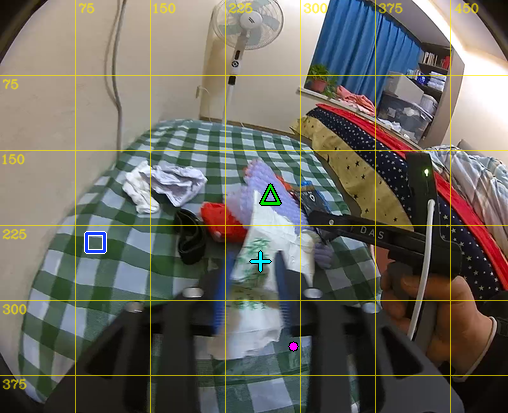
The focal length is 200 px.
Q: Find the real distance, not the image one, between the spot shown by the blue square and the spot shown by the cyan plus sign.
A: Approximately 0.184 m
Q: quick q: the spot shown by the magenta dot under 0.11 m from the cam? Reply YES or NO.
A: NO
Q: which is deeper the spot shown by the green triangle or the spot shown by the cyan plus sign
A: The spot shown by the green triangle
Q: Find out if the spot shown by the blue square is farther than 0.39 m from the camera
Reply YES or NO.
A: NO
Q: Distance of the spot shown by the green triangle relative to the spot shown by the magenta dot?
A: Approximately 0.152 m
